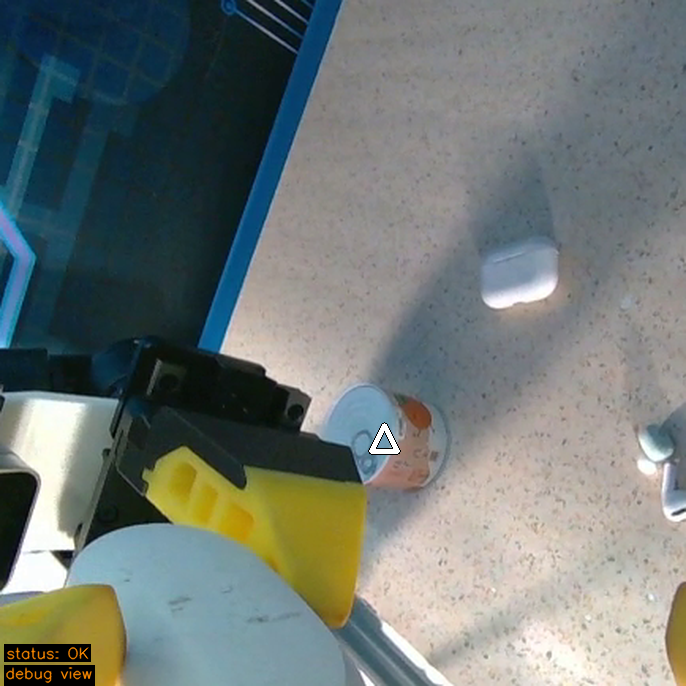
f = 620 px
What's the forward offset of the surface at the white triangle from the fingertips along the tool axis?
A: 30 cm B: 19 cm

A

